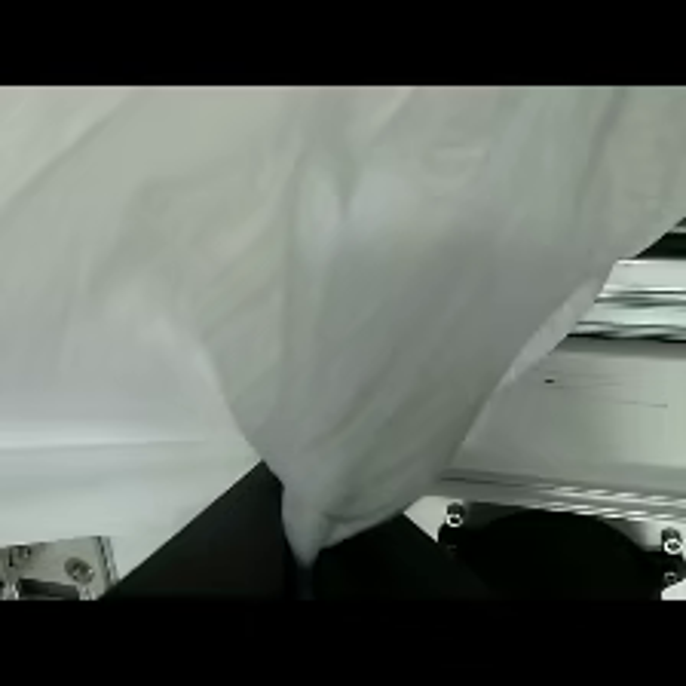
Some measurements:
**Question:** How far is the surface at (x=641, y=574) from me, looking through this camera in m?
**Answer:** 0.357 m

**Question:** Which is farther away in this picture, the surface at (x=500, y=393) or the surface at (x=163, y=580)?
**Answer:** The surface at (x=500, y=393)

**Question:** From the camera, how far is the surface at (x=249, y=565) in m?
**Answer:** 0.107 m

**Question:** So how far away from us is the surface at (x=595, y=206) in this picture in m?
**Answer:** 0.299 m

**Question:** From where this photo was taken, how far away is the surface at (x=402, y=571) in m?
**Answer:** 0.107 m

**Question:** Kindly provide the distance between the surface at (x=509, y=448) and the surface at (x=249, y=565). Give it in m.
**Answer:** 0.279 m

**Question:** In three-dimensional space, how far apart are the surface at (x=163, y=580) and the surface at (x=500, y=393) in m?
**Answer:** 0.275 m

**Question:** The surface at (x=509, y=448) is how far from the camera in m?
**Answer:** 0.360 m

